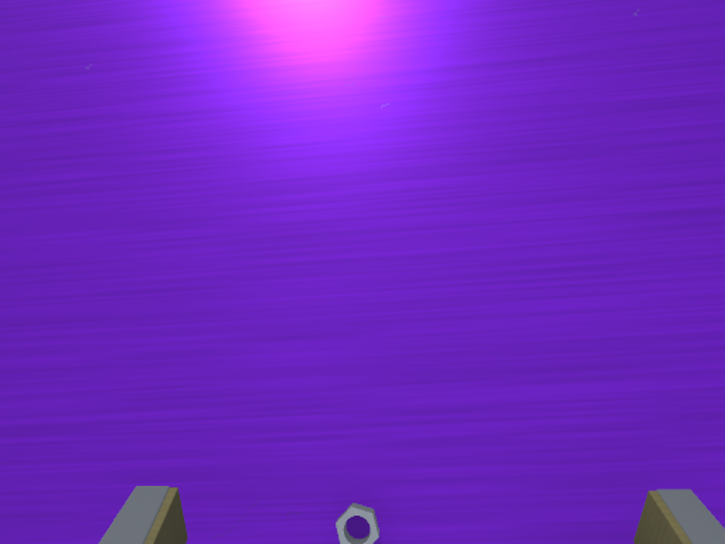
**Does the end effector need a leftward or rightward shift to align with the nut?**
left

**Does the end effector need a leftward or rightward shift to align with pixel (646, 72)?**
right

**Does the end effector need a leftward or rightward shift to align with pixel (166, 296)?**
left

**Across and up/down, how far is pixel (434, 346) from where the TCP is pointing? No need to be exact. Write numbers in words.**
right nine millimetres, up nineteen millimetres

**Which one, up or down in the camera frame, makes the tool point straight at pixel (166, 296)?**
up

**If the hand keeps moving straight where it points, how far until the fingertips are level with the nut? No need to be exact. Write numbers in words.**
eleven millimetres

